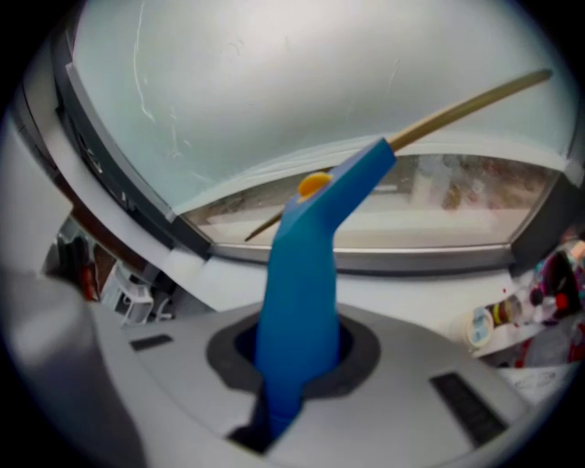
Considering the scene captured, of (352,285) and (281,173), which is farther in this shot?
(352,285)

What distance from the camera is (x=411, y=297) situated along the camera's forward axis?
34.2 cm

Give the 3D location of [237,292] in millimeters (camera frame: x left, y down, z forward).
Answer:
(293, 312, 623)

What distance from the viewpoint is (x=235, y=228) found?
0.814 metres

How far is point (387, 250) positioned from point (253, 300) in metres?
0.578

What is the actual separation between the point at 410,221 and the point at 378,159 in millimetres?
549

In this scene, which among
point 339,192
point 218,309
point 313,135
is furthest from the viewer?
point 218,309

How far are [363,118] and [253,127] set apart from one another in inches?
7.87

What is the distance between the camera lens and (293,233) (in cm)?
6.1

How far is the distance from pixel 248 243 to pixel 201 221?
37.6cm

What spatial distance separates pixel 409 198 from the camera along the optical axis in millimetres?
439

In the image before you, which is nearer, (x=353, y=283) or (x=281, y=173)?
(x=281, y=173)

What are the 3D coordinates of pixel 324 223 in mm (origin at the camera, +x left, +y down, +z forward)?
(-14, -3, 66)

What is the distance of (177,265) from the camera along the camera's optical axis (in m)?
1.025

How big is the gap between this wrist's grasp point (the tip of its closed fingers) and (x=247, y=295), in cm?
59.0

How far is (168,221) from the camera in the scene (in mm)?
644

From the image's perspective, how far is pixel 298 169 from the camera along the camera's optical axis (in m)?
0.279

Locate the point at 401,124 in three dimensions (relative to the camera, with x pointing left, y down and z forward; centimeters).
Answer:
(-16.9, -16.8, 15.4)

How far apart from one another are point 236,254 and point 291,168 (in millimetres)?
619

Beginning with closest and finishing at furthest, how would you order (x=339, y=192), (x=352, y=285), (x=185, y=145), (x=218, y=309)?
(x=339, y=192) < (x=185, y=145) < (x=352, y=285) < (x=218, y=309)

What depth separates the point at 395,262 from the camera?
0.390 meters

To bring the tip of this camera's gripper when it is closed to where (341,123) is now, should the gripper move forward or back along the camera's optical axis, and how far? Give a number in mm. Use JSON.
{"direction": "forward", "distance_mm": 81}

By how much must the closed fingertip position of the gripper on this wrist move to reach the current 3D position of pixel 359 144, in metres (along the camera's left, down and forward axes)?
(-0.118, -0.201, 0.098)

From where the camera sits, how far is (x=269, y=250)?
0.649 meters

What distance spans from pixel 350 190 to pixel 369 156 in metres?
0.027

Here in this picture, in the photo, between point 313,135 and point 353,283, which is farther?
point 353,283

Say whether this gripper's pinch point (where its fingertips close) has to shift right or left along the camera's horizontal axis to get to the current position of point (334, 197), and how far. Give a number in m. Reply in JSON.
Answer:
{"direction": "right", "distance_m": 0.026}
